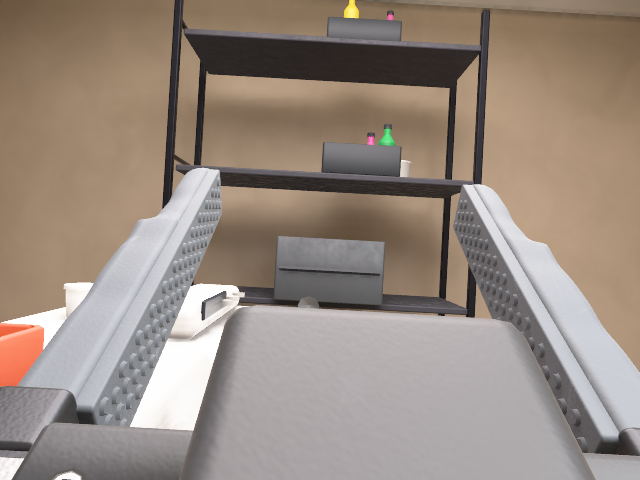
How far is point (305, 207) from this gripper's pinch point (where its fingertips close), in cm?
282.1

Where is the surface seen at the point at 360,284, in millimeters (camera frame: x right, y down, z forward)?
(178, 195, 2137)

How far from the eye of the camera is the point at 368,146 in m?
2.22

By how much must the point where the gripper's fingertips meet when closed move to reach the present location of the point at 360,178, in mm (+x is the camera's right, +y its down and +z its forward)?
(177, -264, 2036)

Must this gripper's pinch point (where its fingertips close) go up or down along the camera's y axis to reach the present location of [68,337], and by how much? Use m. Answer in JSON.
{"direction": "down", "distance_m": 0.032}

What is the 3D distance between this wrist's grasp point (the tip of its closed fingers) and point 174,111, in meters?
2.21

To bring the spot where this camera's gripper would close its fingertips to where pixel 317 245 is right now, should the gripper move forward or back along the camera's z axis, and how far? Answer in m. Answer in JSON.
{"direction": "forward", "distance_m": 1.970}

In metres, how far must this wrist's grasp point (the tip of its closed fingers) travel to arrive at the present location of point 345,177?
2.06

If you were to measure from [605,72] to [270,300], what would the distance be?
2.51 m

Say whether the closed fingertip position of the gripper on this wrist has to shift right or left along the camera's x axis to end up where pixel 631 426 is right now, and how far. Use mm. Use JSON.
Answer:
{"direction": "right", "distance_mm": 44}

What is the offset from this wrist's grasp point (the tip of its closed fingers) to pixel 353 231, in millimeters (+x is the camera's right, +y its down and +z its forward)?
(198, -38, 2813)

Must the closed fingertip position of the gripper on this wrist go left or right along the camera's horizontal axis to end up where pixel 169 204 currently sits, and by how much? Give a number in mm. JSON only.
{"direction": "left", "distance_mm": 50}

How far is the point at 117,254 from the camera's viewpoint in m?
0.12

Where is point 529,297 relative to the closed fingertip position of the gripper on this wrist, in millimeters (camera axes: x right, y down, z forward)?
(41, 27, -58)

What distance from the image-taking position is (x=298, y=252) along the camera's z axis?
213.7 centimetres

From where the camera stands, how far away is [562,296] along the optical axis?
0.358 feet

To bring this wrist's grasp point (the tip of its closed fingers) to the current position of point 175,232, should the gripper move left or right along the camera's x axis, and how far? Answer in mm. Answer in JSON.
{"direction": "left", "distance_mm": 44}

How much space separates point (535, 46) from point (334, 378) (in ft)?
11.36

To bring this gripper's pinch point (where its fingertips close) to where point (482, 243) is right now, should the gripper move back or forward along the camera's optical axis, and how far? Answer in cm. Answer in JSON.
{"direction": "back", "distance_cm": 2.8}

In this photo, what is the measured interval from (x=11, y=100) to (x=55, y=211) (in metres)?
0.73
